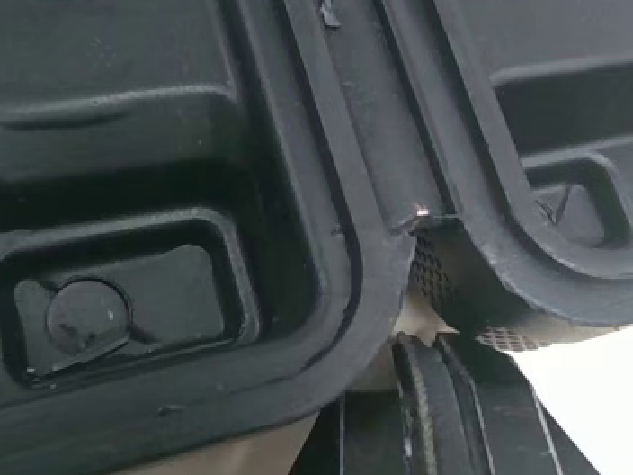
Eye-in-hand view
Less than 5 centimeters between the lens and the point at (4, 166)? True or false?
False.
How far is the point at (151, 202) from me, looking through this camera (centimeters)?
8.5 centimeters from the camera.
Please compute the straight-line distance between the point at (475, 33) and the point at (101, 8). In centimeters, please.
Just about 4.4 centimeters.
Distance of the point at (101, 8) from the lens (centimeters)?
8.5 centimeters from the camera.
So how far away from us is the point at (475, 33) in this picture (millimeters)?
About 87 millimeters.
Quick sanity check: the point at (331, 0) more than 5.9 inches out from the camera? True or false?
False.
